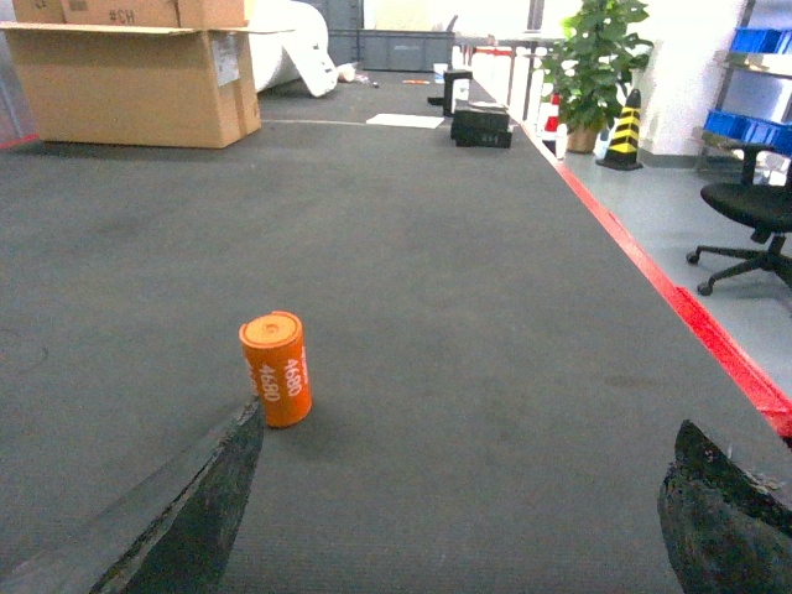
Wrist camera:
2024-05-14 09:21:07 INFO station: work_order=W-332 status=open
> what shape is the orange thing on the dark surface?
upright cylinder
> Is the width of the item at (276,369) above 0.8 in?
Yep
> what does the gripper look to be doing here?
probably approaching an object to pick up
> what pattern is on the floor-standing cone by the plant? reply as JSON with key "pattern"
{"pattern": "yellow and black stripes"}
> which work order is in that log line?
W-332
> How far away from the viewer does the item at (276,369) sit? I need it in inches. No need to be exact.
14
> What's the overall length of the item at (276,369)? I need it in inches. No need to be exact.
4
